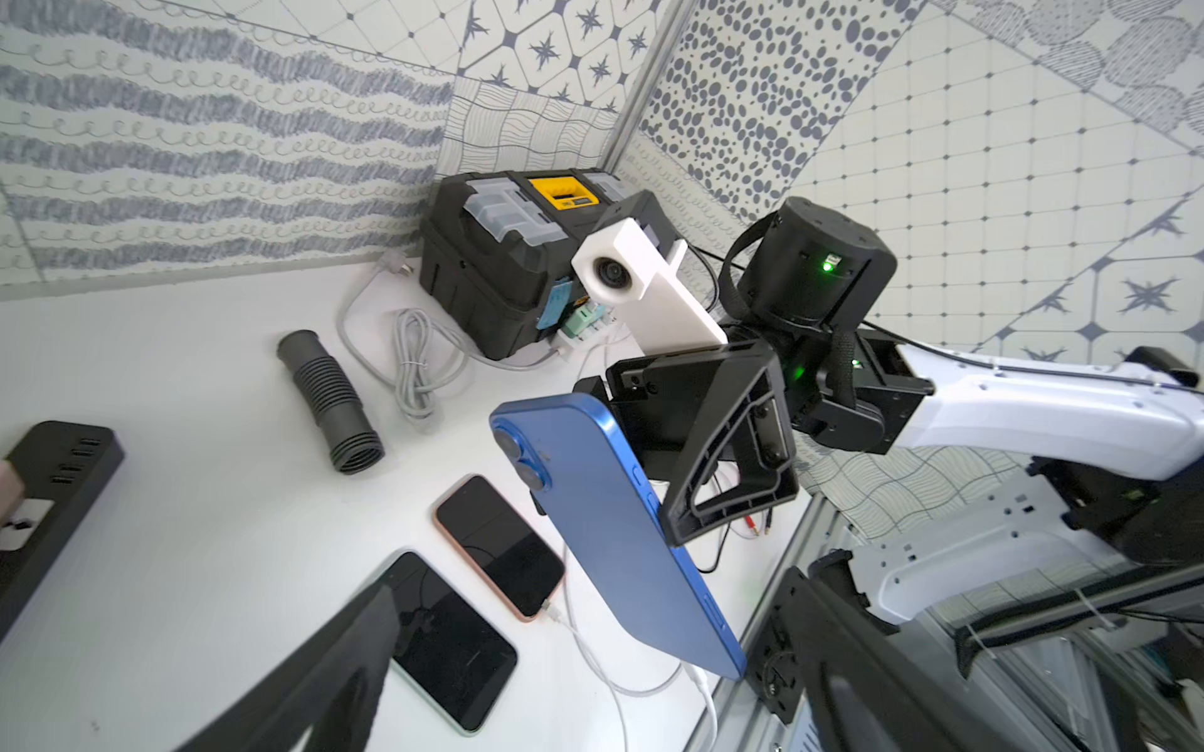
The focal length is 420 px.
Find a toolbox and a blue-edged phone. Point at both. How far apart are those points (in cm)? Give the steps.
Toolbox: pixel (508, 225), depth ≈ 54.1 cm
Blue-edged phone: pixel (562, 442), depth ≈ 15.8 cm
Difference in the image plane ≈ 21.8 cm
Depth difference = 54.1 - 15.8 = 38.3 cm
Distance = √(difference in the image plane² + depth difference²) = √(21.8² + 38.3²) = 44.1 cm
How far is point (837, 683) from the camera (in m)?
0.081
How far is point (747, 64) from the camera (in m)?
0.717
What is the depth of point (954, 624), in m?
0.729
